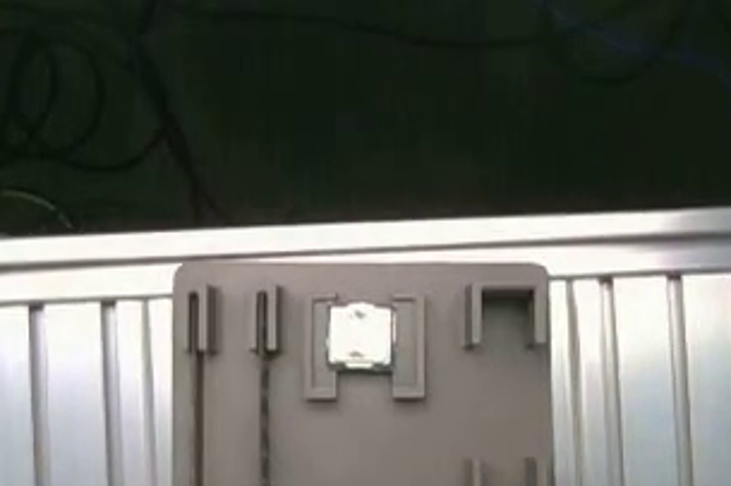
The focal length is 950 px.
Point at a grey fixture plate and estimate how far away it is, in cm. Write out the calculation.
Pixel: (363, 401)
Edge pixels: (176, 463), (550, 463)
Apparent size = 550 - 176 = 374 px
True size ≈ 20.2 cm
Distance from the camera = focal length · true size / apparent size = 950 · 20.2 / 374 = 51.3 cm
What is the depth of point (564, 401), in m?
0.538
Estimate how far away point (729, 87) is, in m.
1.408
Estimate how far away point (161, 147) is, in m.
1.354
